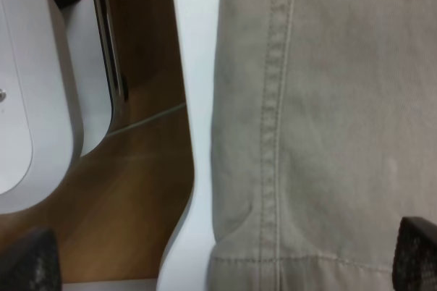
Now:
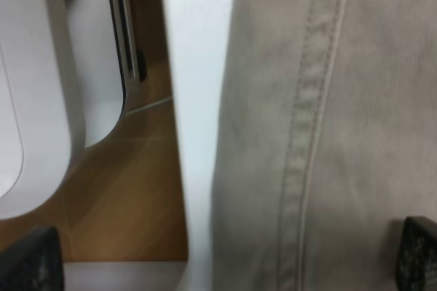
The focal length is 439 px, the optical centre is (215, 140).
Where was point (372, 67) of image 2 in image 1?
[316, 34]
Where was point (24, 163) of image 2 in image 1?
[33, 158]
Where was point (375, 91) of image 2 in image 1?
[319, 51]
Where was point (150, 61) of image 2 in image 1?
[132, 84]
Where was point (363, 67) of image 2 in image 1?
[310, 34]
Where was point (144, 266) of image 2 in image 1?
[128, 284]
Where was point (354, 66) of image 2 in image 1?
[304, 34]
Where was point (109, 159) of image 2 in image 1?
[93, 179]
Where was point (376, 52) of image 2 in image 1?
[318, 23]
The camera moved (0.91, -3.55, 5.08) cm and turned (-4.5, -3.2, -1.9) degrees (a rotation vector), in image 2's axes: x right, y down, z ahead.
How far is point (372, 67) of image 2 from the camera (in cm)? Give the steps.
Match in image 1: (316, 34)
Lens distortion: small
Without the rotation = (316, 34) rotated by (4.5, 3.2, 1.9) degrees = (349, -1)
Shift in y = -1 − 67 = -68 px
Pixels from centre = -1 − 140 = -141 px
Depth = (focal length × move down − pixels from centre × move ahead) ÷ shift = (439 × (-3.55) − (-141) × 5.08) ÷ (-68) = (-1558.45 − (-716.28)) ÷ (-68) = -842.17 ÷ (-68) = 12.4 cm
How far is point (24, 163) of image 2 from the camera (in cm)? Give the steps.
Match in image 1: (33, 158)
Lens distortion: small
Without the rotation = (33, 158) rotated by (4.5, 3.2, 1.9) degrees = (61, 118)
Shift in y = 118 − 163 = -45 px
Pixels from centre = 118 − 140 = -22 px
Depth = (focal length × move down − pixels from centre × move ahead) ÷ shift = (439 × (-3.55) − (-22) × 5.08) ÷ (-45) = (-1558.45 − (-111.76)) ÷ (-45) = -1446.69 ÷ (-45) = 32.1 cm
